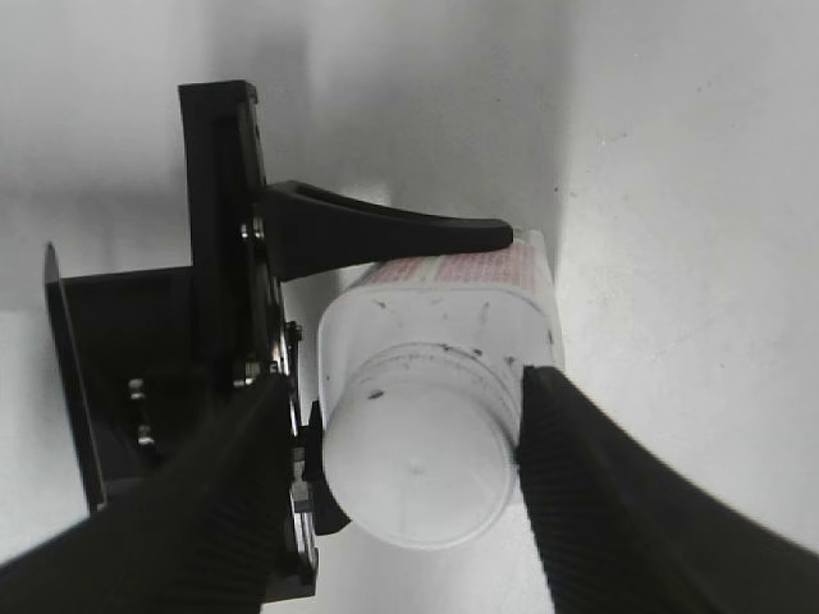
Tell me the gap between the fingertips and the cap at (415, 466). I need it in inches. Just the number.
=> 0.4
